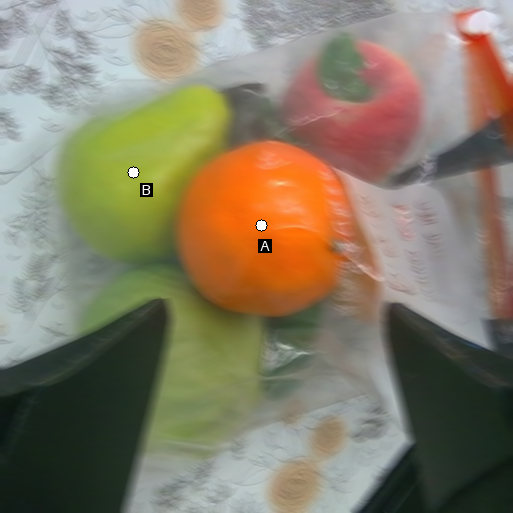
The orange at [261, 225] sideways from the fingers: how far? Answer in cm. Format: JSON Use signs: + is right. {"right_cm": -0.5}
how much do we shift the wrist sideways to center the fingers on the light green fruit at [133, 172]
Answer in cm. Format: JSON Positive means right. {"right_cm": -5.9}
